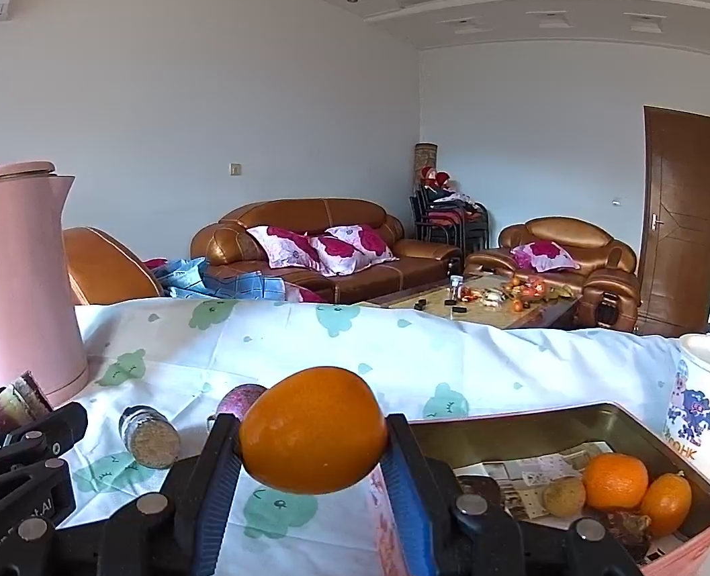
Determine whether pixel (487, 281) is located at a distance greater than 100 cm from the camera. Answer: Yep.
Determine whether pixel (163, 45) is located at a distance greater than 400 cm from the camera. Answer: Nope.
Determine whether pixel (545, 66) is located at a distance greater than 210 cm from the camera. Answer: Yep.
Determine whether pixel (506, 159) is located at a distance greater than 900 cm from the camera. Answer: Nope.
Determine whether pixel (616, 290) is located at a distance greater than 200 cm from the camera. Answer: Yep.
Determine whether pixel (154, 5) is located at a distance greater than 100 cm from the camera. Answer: Yep.
